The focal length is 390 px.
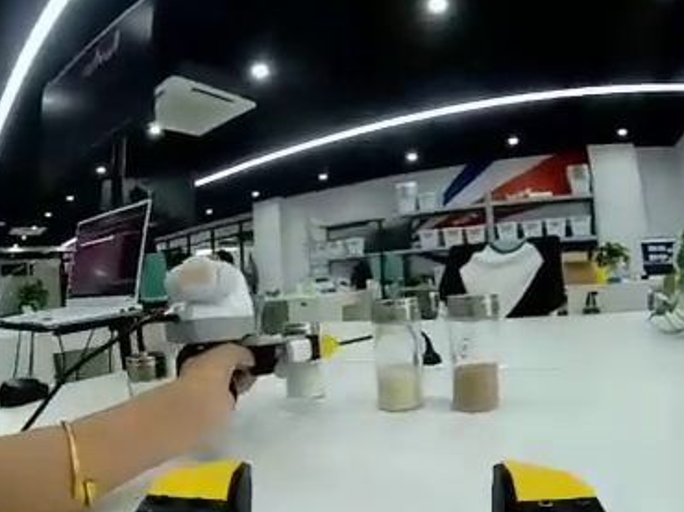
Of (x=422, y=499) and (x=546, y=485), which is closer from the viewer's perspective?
(x=546, y=485)

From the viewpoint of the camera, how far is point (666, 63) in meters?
2.598

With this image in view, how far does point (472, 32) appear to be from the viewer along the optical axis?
9.345 feet

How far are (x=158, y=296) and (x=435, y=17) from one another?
2.841m

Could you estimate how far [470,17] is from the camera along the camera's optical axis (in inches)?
103.96

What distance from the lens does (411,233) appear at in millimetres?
4137

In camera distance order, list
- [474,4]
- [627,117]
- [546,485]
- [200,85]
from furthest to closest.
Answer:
[627,117] → [200,85] → [474,4] → [546,485]

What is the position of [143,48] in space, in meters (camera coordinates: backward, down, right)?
(-0.692, -0.463, -0.441)

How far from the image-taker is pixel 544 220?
453.6 centimetres

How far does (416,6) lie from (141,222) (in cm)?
273.4

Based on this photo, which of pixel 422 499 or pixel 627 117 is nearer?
pixel 422 499

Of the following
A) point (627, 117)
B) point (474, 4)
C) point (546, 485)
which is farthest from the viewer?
point (627, 117)

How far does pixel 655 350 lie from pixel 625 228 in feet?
15.306

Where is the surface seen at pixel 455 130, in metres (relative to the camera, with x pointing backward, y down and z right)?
(-4.978, -1.740, 1.513)

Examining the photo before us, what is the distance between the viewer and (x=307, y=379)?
1.357 ft

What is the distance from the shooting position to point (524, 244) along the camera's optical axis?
1.202 meters

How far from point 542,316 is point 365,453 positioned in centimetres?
93.1

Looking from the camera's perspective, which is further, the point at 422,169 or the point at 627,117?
the point at 422,169

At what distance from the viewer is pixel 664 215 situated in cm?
371.1

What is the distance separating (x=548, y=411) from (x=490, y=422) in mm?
65

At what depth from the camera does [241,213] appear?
5925mm

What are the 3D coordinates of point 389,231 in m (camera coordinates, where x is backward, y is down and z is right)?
(-4.130, -0.258, 0.497)

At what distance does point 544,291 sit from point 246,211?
535.6 centimetres
